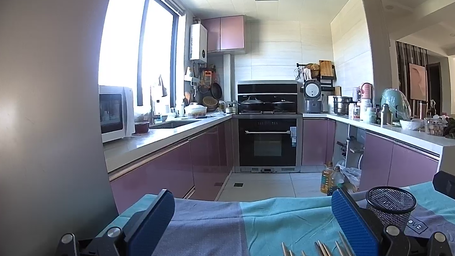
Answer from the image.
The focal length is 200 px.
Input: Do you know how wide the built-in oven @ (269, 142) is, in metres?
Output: 0.841 m
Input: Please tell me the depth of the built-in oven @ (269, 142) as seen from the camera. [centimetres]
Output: 255.5 cm
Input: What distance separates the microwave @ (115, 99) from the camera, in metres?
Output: 0.713 m
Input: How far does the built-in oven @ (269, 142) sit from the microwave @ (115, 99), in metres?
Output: 2.037 m
